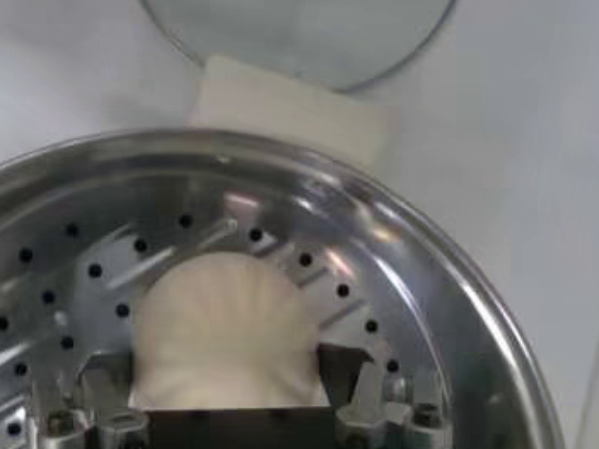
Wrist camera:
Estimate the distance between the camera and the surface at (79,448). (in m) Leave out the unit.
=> 0.133
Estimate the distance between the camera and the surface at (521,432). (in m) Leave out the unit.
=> 0.262
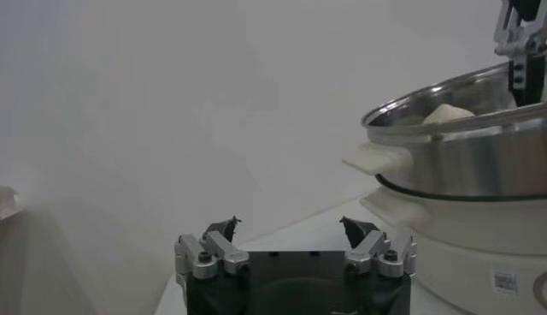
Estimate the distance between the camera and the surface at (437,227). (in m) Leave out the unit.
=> 0.283
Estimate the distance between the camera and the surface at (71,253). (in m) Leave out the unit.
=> 0.587
